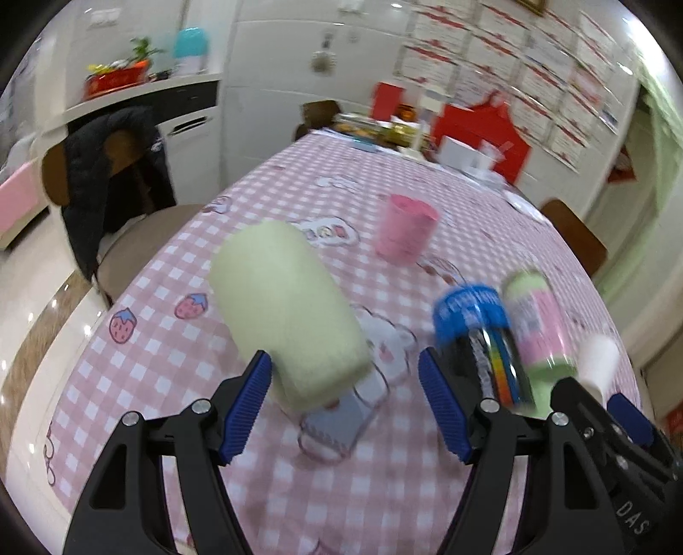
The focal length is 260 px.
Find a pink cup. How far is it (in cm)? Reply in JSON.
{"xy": [406, 233], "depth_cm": 25.9}
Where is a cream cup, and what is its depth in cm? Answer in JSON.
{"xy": [286, 308], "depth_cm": 13.1}
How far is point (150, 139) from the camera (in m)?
0.576
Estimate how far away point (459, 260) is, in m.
0.335
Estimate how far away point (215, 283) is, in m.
0.153
